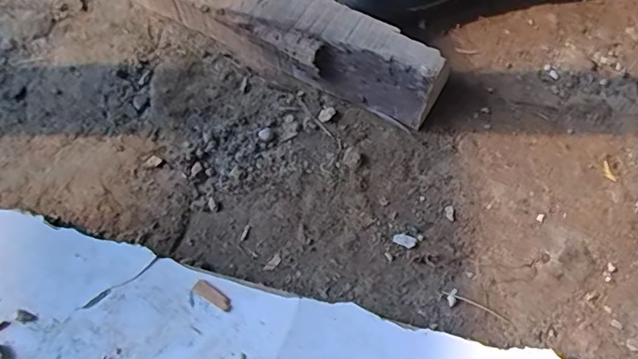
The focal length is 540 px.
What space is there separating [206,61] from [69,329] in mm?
223

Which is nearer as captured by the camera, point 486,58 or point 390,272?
point 390,272

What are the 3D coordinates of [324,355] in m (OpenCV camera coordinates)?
(0.004, 0.100, 0.299)

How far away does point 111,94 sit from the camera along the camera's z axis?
16.56 inches

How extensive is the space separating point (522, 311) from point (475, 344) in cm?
4.5

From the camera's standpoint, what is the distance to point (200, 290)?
318 mm

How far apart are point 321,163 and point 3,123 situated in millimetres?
241

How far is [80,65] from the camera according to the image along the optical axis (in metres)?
0.435

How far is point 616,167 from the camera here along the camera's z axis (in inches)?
14.54

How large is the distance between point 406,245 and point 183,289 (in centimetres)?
14.3

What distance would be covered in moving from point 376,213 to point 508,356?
0.126 metres

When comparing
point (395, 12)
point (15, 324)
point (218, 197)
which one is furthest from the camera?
point (395, 12)

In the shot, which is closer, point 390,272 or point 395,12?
point 390,272

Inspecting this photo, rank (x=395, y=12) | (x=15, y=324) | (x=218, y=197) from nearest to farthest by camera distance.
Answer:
(x=15, y=324) < (x=218, y=197) < (x=395, y=12)

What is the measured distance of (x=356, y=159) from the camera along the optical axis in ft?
1.264

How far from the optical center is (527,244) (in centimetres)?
34.0

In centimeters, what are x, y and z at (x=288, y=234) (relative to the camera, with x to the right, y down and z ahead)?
(-2.0, 3.8, 36.2)

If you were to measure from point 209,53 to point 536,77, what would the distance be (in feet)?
0.846

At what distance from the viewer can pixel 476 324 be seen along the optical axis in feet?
1.053

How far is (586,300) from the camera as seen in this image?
0.321 metres

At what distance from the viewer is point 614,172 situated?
1.204 feet

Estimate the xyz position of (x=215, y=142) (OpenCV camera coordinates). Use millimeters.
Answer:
(-74, -26, 399)

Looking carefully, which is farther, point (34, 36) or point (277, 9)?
point (34, 36)
